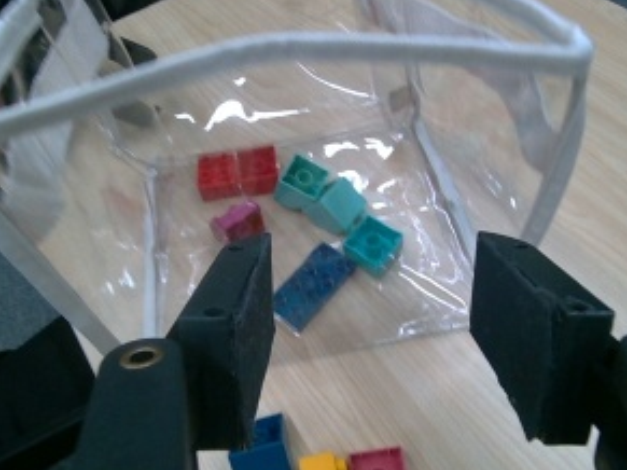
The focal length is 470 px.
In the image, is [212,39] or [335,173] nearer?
[335,173]

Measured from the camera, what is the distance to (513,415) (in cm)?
28.1

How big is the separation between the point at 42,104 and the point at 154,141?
0.950 feet

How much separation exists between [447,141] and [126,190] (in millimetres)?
279

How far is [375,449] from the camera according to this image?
26.9 cm

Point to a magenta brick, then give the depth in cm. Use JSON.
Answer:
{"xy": [238, 223], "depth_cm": 33.7}

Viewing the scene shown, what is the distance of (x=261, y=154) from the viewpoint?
38.9 centimetres

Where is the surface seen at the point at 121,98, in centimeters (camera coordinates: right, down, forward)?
(-6.6, -4.7, 16.4)

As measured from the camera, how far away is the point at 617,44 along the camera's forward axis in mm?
444

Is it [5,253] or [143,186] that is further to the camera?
[143,186]

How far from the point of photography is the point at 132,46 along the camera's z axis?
1.519 ft

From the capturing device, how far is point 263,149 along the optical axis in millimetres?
388

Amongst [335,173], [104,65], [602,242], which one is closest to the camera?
[104,65]

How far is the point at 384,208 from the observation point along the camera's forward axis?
37.1 cm

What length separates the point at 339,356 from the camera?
31.3cm

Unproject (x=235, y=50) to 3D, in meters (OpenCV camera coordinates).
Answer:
(-0.027, -0.066, 0.168)

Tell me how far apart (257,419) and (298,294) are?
0.085m

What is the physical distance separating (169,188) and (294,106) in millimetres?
138
